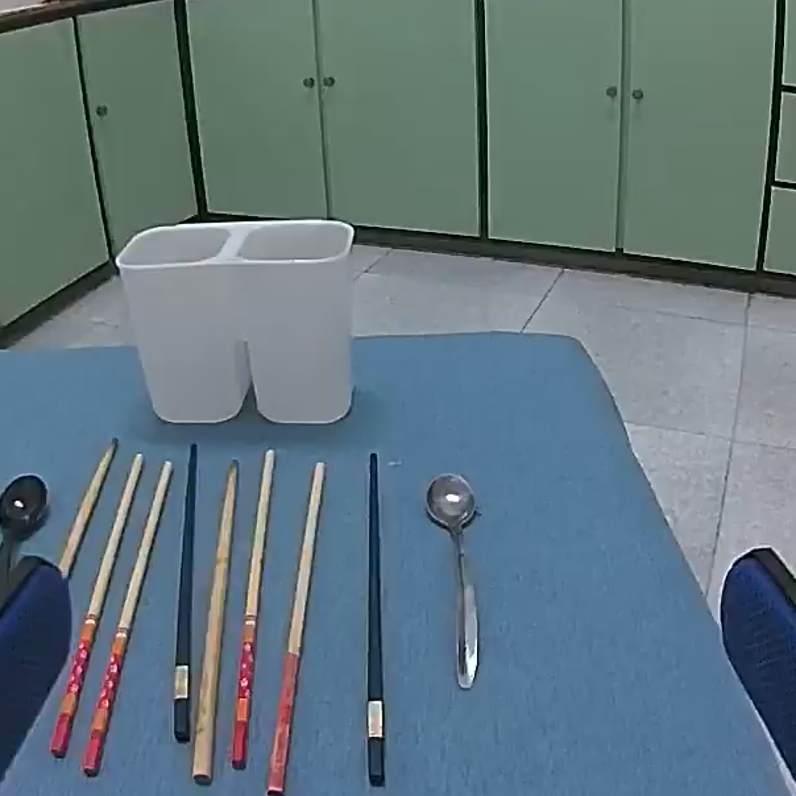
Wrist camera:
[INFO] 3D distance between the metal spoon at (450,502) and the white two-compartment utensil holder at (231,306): 186 mm.
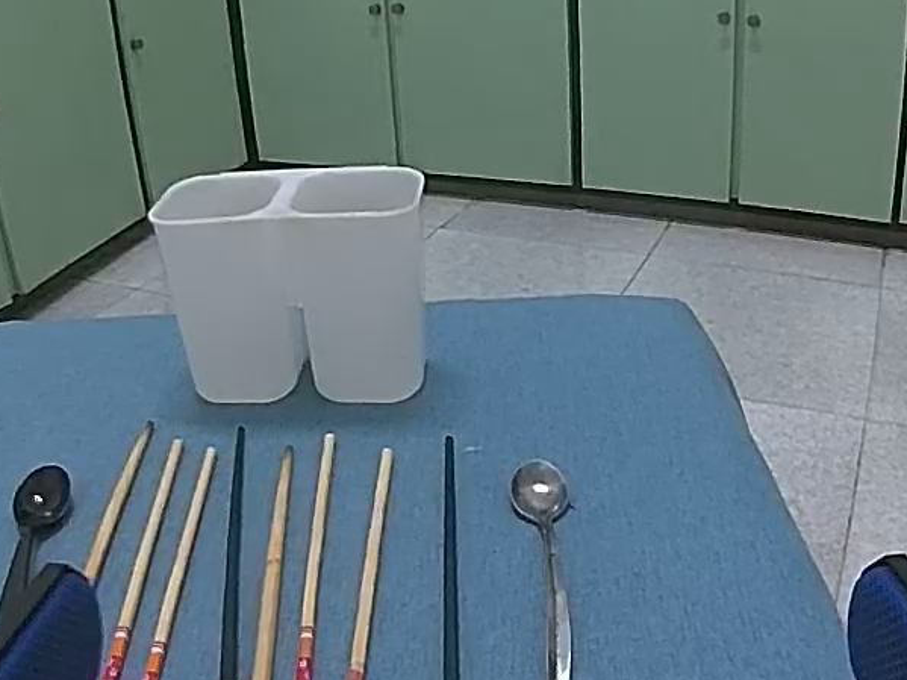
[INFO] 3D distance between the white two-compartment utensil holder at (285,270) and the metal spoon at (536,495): 185 mm.
